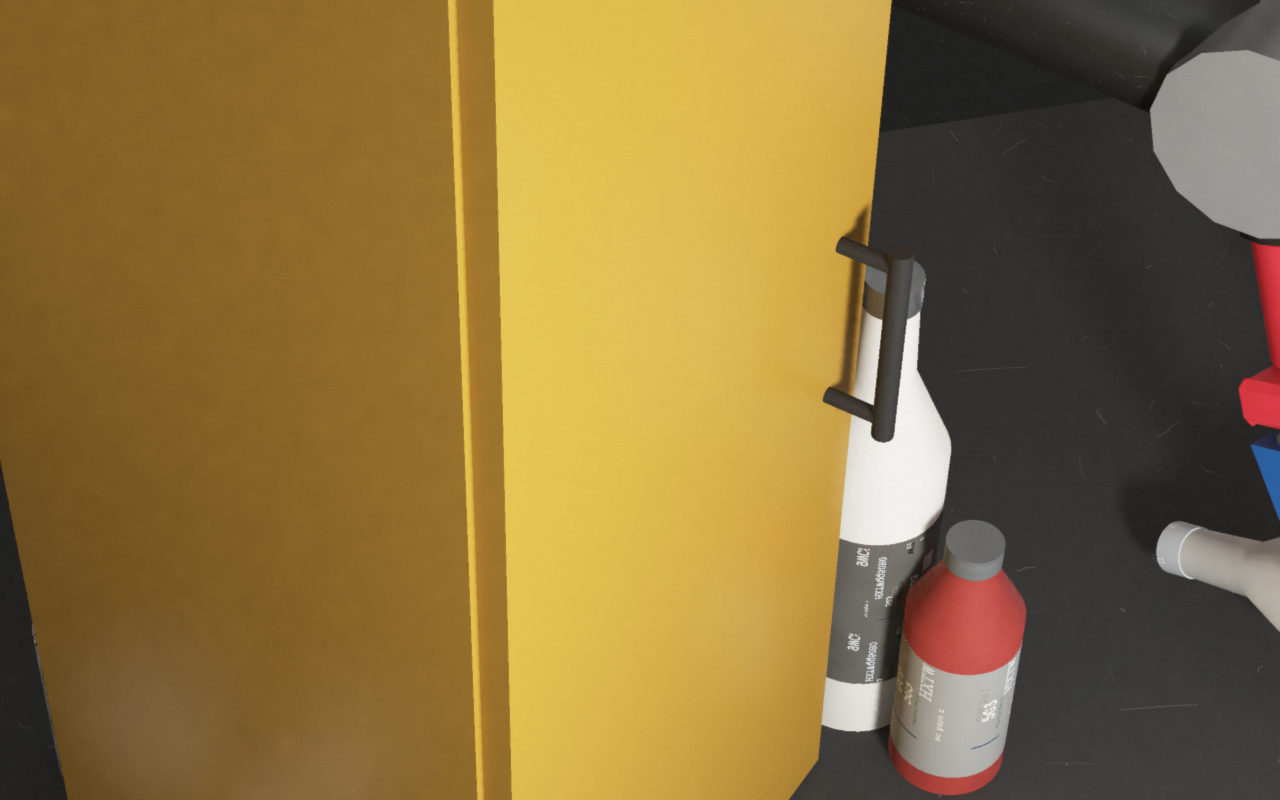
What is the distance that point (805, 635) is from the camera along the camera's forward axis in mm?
1436

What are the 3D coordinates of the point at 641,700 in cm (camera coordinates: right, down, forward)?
(0.1, 13.2, 125.9)

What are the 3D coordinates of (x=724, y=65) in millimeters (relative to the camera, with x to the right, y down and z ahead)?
(32, -125, 1065)

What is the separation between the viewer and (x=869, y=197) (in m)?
1.26

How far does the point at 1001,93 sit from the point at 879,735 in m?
1.75

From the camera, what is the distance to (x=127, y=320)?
1.10 metres

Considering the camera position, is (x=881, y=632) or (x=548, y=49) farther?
(x=881, y=632)

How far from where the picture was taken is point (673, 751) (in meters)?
1.32

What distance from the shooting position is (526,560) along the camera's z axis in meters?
1.08

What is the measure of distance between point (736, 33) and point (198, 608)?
0.35 metres

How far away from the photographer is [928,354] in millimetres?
1779

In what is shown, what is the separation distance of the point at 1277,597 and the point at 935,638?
0.20 metres

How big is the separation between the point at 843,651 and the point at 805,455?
0.22 m

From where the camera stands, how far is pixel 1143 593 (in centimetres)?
163.9

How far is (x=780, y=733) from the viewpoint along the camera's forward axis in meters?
1.46

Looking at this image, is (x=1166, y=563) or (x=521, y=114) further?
(x=1166, y=563)

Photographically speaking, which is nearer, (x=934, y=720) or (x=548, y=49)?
(x=548, y=49)
